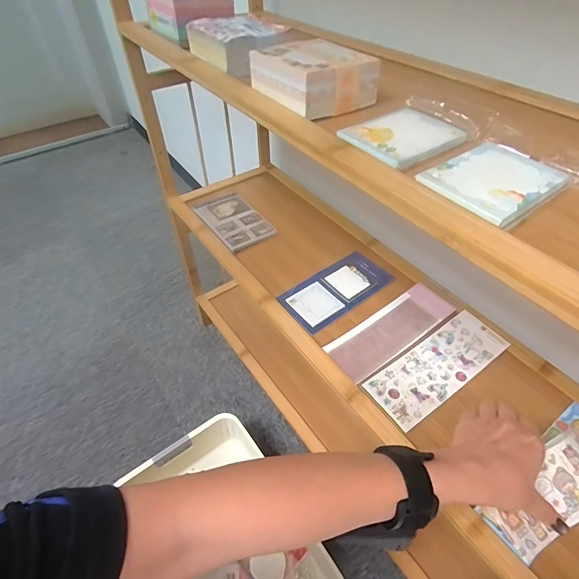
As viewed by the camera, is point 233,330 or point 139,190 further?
point 139,190

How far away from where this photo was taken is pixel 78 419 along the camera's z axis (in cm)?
79.2

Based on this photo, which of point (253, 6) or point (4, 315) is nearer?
point (253, 6)

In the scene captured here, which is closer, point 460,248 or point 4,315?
point 460,248

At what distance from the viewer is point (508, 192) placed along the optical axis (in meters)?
0.223

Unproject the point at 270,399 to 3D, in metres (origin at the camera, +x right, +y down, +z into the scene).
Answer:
(-0.042, 0.242, 0.822)

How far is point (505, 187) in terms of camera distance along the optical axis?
0.744 feet

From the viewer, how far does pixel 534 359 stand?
1.480 ft

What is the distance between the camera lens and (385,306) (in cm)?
51.7

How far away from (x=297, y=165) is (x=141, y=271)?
570mm

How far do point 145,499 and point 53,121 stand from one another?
159.6 centimetres

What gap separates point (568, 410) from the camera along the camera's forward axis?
1.364 feet

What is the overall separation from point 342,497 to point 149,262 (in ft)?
3.298

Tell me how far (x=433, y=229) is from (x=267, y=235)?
1.398ft

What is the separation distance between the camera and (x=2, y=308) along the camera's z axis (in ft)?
3.230

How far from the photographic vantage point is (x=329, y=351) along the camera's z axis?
1.555ft

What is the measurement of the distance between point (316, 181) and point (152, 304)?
552mm

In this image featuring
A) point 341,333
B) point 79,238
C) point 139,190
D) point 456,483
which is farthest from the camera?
point 139,190

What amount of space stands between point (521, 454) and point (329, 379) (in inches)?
7.81

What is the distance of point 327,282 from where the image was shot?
1.810ft

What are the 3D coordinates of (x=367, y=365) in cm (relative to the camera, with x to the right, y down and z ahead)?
(9.6, 9.4, 45.8)

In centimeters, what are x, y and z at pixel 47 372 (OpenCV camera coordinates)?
(-56.1, 19.4, 86.6)

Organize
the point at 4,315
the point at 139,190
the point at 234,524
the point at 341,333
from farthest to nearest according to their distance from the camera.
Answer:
the point at 139,190 > the point at 4,315 > the point at 341,333 > the point at 234,524
